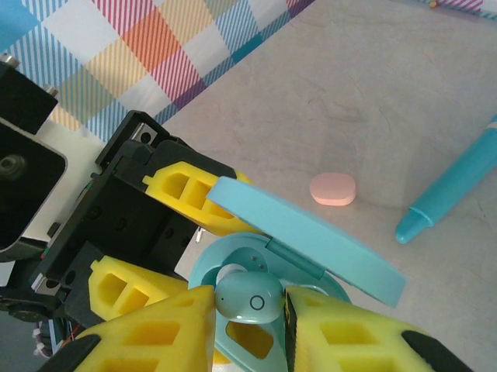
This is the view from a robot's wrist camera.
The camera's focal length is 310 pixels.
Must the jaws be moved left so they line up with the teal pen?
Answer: nope
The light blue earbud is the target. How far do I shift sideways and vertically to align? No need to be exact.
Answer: left: 0 mm, up: 6 mm
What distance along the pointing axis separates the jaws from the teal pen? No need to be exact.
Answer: 232 mm
